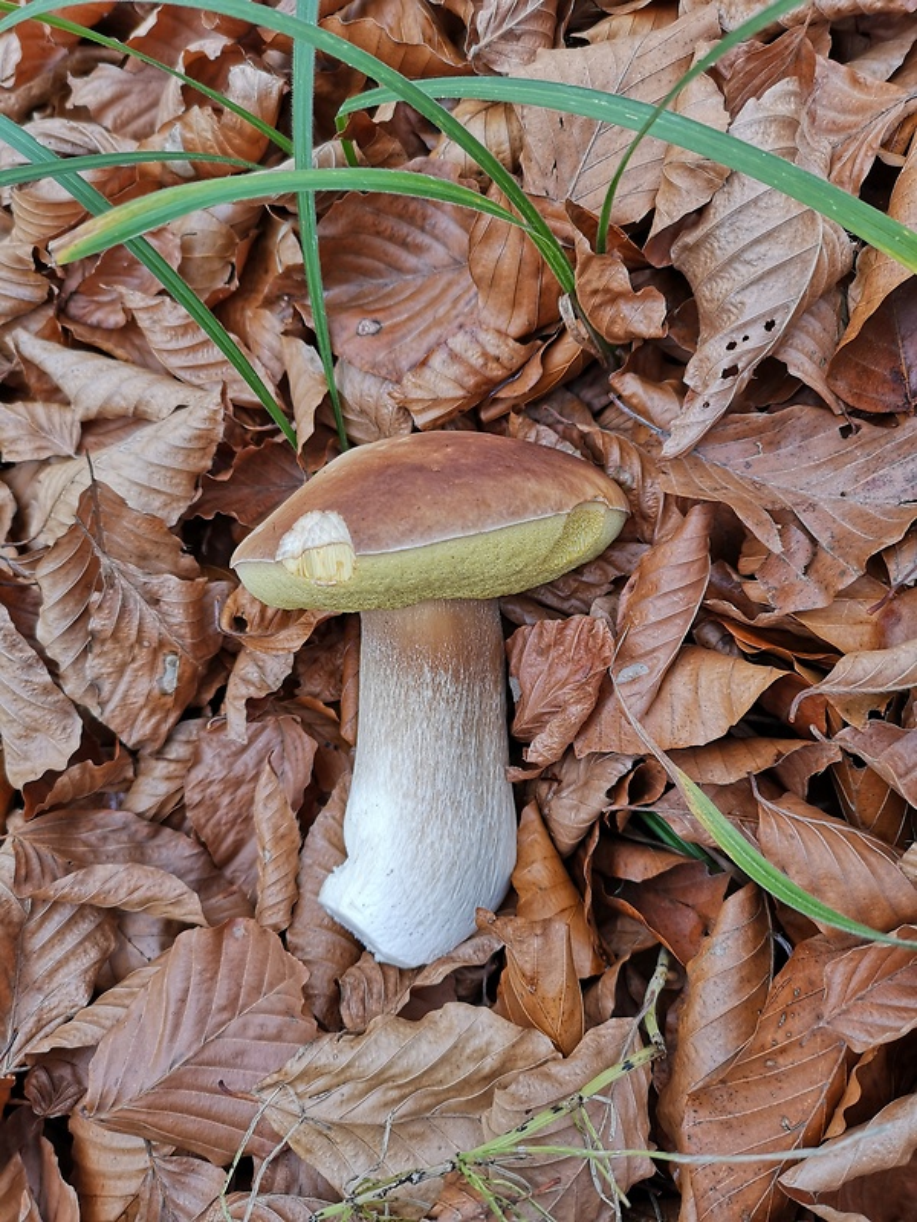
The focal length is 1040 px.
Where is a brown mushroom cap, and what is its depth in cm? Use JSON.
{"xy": [431, 524], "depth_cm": 23.2}
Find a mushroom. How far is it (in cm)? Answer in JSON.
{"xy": [430, 657], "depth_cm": 28.7}
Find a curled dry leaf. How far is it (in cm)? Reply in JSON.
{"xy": [748, 268], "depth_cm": 26.2}
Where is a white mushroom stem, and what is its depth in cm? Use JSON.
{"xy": [425, 782], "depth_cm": 28.6}
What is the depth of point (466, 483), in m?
0.240
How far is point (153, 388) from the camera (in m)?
0.330
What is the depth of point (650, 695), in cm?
27.2
